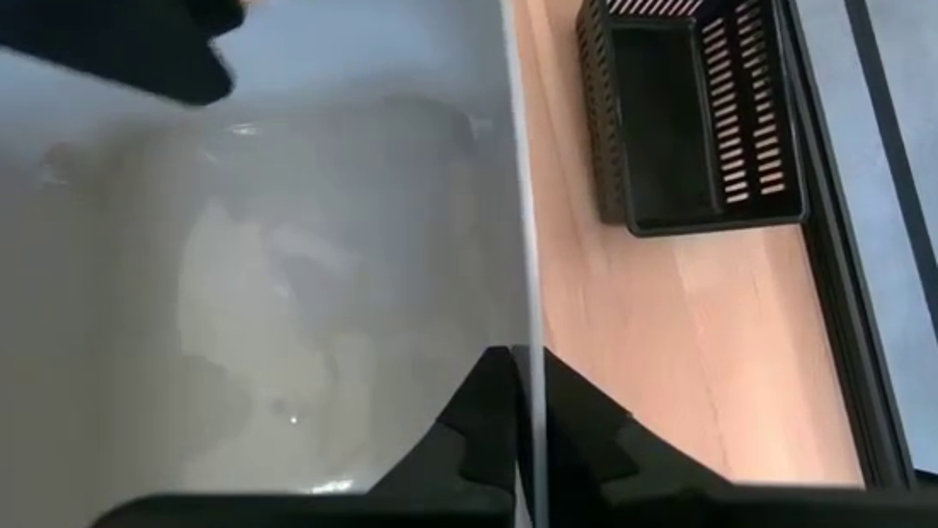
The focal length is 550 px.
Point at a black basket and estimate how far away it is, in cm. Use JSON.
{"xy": [686, 96], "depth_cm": 35.9}
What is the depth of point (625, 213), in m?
0.30
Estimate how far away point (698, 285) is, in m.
0.35
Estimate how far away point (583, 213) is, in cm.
33.3
